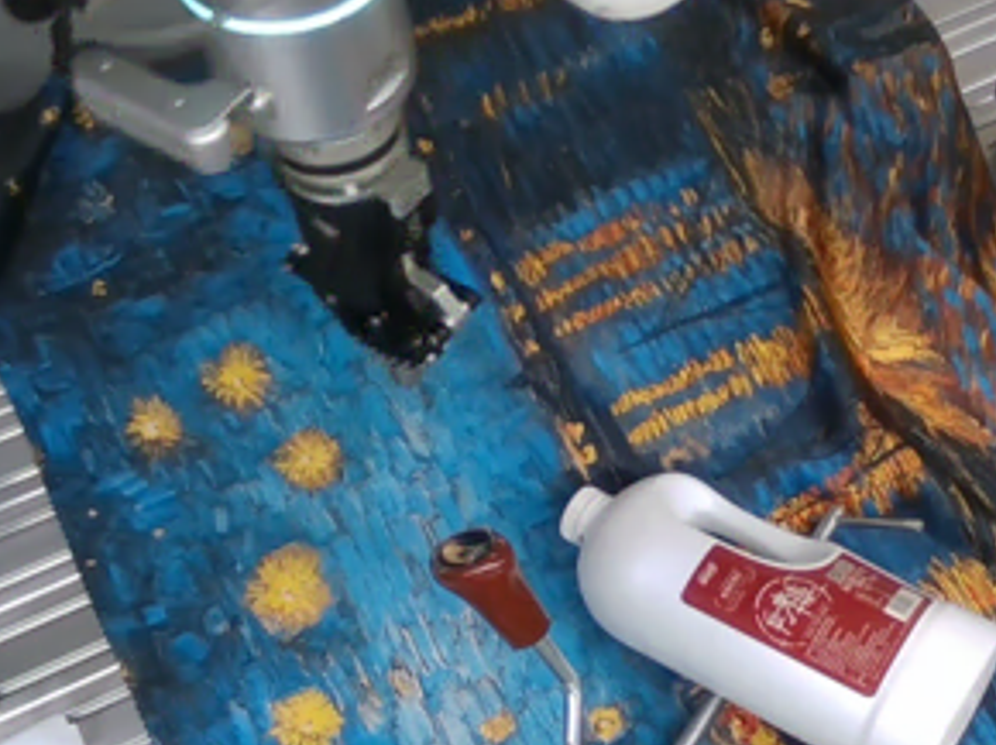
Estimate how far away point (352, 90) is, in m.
0.751
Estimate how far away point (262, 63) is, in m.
0.726
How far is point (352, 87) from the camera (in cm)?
74.9
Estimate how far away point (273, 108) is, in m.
0.751
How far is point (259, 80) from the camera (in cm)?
73.7
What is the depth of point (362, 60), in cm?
74.2
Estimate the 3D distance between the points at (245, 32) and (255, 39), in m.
0.005
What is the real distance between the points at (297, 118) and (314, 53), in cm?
3.9
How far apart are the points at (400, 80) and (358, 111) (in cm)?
2.7
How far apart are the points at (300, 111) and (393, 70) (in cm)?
4.9
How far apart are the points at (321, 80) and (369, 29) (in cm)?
3.3
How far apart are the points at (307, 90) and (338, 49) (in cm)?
2.7
